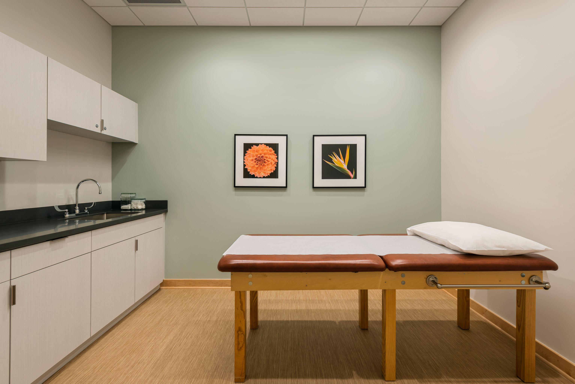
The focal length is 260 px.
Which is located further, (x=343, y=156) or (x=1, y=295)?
(x=343, y=156)

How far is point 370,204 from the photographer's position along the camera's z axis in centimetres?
294

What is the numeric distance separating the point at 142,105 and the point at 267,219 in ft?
6.27

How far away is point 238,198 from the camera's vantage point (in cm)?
294

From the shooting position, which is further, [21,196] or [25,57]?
[21,196]

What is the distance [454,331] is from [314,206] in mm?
1648

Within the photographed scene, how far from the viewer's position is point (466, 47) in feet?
8.35

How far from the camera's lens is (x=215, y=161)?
293 cm

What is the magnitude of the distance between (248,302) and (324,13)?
10.1 feet

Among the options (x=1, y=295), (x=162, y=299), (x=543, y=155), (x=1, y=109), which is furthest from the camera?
(x=162, y=299)

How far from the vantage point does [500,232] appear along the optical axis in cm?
154

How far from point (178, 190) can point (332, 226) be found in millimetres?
1783

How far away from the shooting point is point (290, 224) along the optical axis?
294 cm

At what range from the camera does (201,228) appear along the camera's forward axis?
2939 mm

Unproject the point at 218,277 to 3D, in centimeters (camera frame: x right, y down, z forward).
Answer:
(-79, 97, 295)

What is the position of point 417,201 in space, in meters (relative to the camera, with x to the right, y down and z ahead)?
(1.48, 0.11, 2.96)

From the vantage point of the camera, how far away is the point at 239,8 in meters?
2.63

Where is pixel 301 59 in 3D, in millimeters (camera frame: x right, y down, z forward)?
(154, -1503, 2936)

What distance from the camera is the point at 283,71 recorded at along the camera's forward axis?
9.62 ft

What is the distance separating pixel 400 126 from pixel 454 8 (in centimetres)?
126

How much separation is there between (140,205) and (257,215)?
1261 mm

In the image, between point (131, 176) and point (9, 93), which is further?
point (131, 176)

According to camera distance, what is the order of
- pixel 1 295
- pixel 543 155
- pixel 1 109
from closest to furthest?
pixel 1 295
pixel 1 109
pixel 543 155
